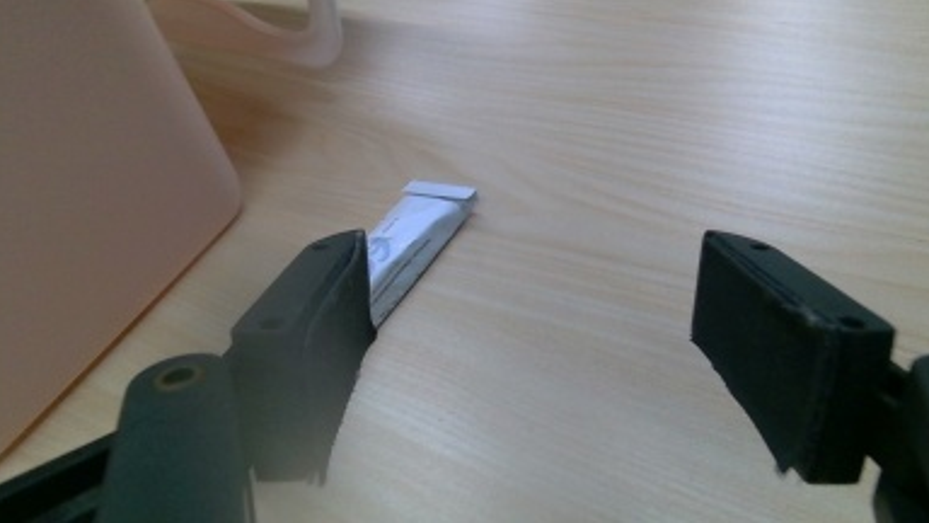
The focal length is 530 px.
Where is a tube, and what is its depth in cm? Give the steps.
Pixel: (414, 243)
Edges: (380, 222), (430, 263)
Span in pixels = √((430 − 380)² + (263 − 222)²) = 65 px
Real span ≈ 2.6 cm
Distance from the camera = focal length × real span / span in pixels = 530 × 2.6 / 65 = 21.2 cm
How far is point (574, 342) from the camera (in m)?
0.179
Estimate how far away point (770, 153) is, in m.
0.228
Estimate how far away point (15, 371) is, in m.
0.164
